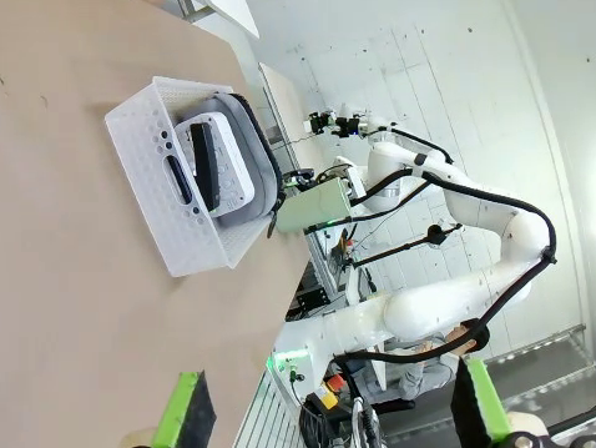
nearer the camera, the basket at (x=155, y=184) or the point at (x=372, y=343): the basket at (x=155, y=184)
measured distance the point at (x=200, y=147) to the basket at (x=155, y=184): 12.2 cm
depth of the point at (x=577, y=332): 367.3 cm
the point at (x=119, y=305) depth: 38.0 cm
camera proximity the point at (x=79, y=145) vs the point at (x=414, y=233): the point at (x=79, y=145)
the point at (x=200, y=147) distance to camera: 55.5 cm
